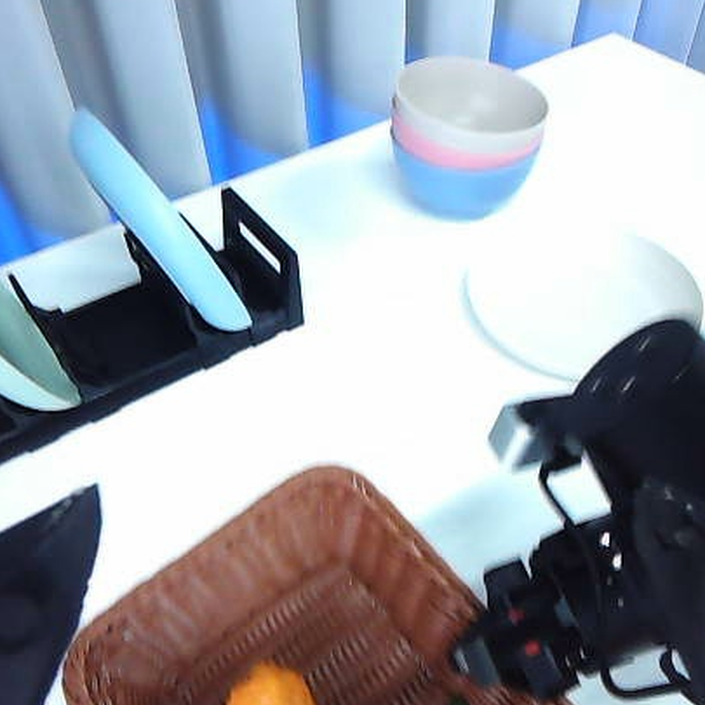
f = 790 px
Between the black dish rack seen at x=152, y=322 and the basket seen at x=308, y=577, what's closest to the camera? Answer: the basket
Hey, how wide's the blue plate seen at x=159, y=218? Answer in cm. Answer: approx. 3.3 cm
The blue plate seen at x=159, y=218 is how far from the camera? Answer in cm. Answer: approx. 52.2 cm
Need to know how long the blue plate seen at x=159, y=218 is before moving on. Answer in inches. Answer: approx. 7.6 in
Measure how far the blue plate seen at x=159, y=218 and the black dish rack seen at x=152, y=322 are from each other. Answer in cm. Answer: approx. 16.0 cm
